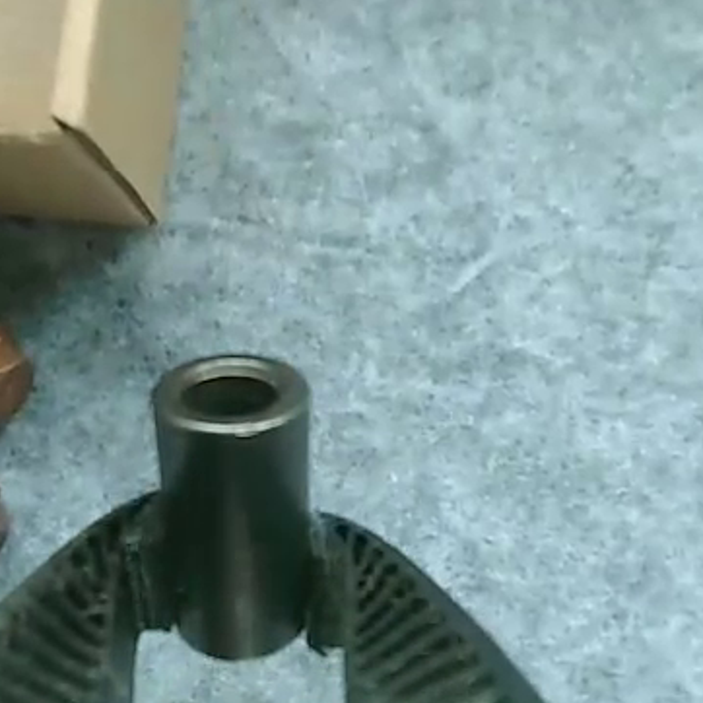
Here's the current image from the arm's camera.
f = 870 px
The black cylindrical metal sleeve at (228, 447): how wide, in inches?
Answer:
0.7in
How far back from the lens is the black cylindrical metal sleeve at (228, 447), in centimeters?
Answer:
10.1cm
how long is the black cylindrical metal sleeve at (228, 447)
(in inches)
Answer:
1.6in
